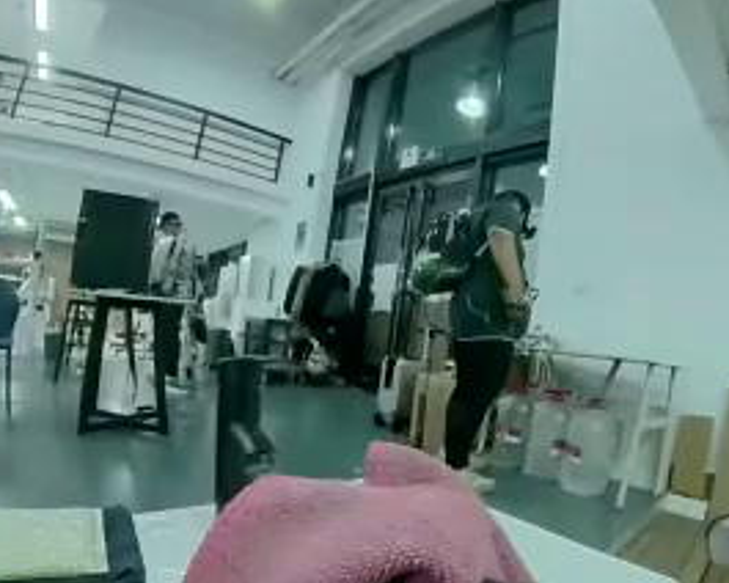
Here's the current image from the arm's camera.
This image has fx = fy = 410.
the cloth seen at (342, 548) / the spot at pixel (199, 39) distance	702.9 centimeters.
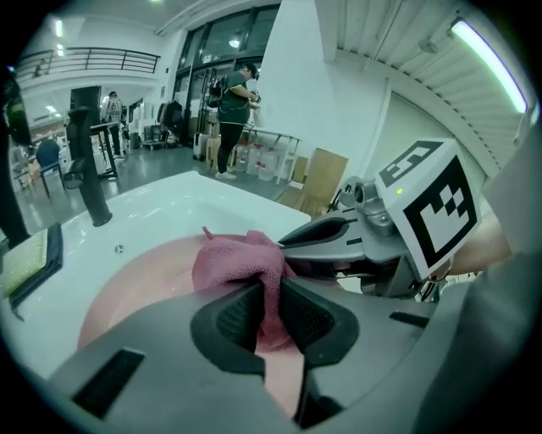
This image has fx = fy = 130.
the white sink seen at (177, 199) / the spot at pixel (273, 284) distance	28.7 centimeters.
